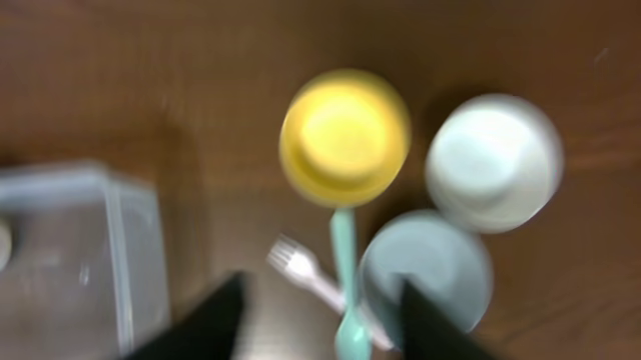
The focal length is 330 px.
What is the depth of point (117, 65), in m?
0.362
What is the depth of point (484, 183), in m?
0.347
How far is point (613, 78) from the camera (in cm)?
35.8
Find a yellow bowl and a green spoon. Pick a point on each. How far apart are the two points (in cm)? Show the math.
Yellow bowl: pixel (346, 125), depth ≈ 35.5 cm
Green spoon: pixel (353, 343), depth ≈ 32.9 cm
Offset across the image ≈ 22.6 cm
Depth offset = 35.5 - 32.9 = 2.6 cm
Distance = √(offset across the image² + depth offset²) = √(22.6² + 2.6²) = 22.7 cm
